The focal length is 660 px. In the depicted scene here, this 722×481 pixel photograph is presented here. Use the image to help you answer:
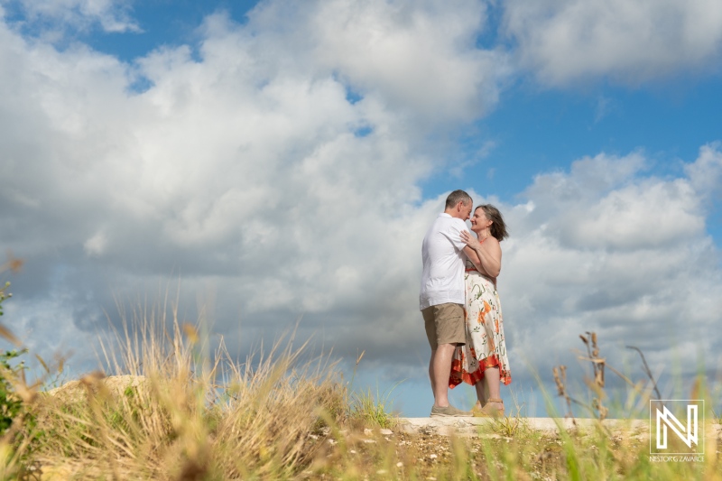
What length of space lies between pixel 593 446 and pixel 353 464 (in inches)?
94.9

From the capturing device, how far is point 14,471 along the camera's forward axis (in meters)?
3.86

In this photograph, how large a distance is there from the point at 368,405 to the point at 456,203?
2.57 m

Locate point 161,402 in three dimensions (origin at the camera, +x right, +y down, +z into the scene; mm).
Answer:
(-1333, 1083, 4383)

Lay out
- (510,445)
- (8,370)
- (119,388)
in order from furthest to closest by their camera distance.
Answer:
(510,445), (119,388), (8,370)

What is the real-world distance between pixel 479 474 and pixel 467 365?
3037 millimetres

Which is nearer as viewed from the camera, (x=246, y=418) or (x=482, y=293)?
(x=246, y=418)

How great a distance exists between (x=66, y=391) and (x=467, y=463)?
10.6 ft

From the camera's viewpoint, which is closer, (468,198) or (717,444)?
(717,444)

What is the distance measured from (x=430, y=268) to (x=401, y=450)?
2577mm

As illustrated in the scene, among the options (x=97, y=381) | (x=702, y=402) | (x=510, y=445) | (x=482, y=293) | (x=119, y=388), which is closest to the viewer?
(x=97, y=381)

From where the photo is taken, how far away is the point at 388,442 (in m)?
5.68

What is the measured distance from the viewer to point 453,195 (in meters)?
7.78

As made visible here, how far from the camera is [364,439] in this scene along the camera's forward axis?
554 cm

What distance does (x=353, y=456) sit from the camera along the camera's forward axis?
199 inches

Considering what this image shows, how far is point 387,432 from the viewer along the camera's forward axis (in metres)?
6.17

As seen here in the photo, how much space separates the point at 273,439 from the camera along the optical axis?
4484 millimetres

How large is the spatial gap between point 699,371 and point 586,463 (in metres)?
0.77

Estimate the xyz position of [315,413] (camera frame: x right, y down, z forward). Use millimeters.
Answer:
(-387, 1471, 5582)

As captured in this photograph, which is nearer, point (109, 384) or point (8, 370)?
point (8, 370)

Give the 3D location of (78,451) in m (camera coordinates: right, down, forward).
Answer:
(-1.90, 1.42, 4.43)

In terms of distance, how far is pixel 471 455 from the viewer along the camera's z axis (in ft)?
16.8

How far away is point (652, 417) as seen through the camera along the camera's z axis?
383cm
